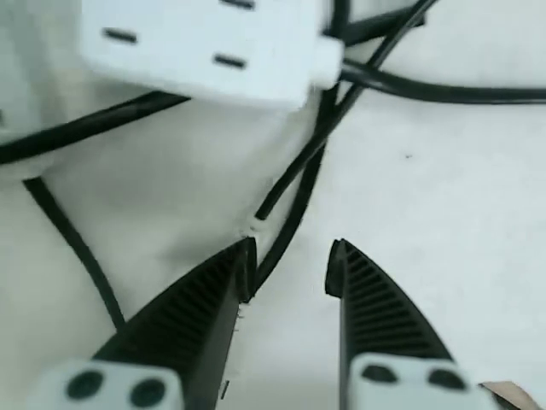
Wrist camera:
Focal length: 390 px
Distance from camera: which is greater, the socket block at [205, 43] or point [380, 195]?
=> Point [380, 195].
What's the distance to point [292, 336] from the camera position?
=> Around 177 mm.
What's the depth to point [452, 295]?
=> Around 165 mm.
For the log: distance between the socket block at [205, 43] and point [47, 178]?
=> Around 78 mm.
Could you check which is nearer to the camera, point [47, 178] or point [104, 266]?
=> Point [47, 178].
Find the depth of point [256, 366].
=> Around 189 mm.
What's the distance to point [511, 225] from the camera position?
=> Around 144 mm.
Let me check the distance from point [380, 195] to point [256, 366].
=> Around 109 mm.
